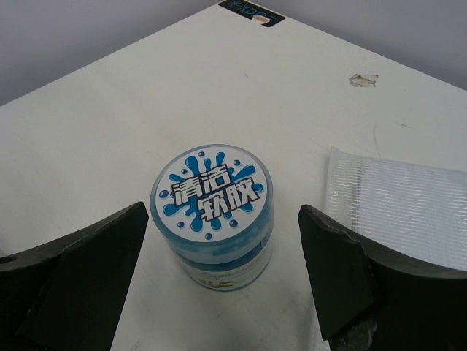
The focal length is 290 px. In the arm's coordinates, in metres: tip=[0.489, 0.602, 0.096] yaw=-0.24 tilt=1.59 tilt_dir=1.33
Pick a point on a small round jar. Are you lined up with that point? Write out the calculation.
Small round jar: pixel (213, 211)
Where the gripper would land, going straight down: (221, 211)
Gap right in the image ≈ -0.002 m
Gap up in the image ≈ -0.007 m
Image right, in the arm's axes = (cos(yaw), sin(yaw)) = (cos(-0.24), sin(-0.24)) = (0.971, -0.238)
Image up, in the arm's axes = (-sin(yaw), cos(yaw)) = (0.238, 0.971)
Move = gap right × image right + gap up × image up = -0.002 × (0.971, -0.238) + (-0.007) × (0.238, 0.971) = (-0.004, -0.006) m
Target = tip + move = (0.489, 0.602) + (-0.004, -0.006) = (0.485, 0.596) m
Length of the move = √((-0.004)² + (-0.006)²) = 0.007 m
Lined up (within 0.02 m)? 0.007 < 0.02, so yes
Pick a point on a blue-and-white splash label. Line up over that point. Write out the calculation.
Blue-and-white splash label: pixel (211, 193)
Where the gripper would land, going straight down: (221, 211)
Gap right in the image ≈ -0.004 m
Gap up in the image ≈ 0.004 m
Image right, in the arm's axes = (cos(yaw), sin(yaw)) = (cos(-0.24), sin(-0.24)) = (0.971, -0.238)
Image up, in the arm's axes = (-sin(yaw), cos(yaw)) = (0.238, 0.971)
Move = gap right × image right + gap up × image up = -0.004 × (0.971, -0.238) + 0.004 × (0.238, 0.971) = (-0.003, 0.005) m
Target = tip + move = (0.489, 0.602) + (-0.003, 0.005) = (0.486, 0.607) m
Length of the move = √((-0.003)² + 0.005²) = 0.006 m
Already lined up (within 0.02 m)? 0.006 < 0.02, so yes
